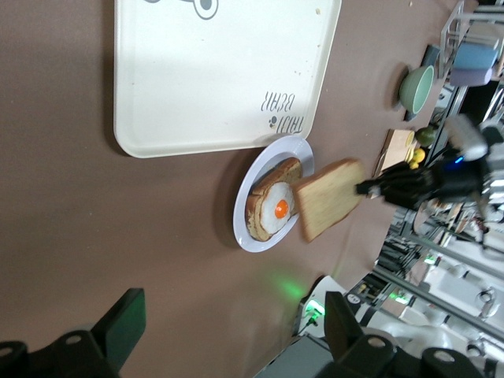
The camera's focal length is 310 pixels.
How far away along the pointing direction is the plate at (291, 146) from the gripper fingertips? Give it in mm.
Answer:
Around 366 mm to go.
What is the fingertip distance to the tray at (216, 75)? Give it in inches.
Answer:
About 12.0 in.
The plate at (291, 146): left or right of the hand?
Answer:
My answer: right.
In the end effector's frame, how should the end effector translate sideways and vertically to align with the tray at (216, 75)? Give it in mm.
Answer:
You'd move 38 mm to the left and 190 mm up.
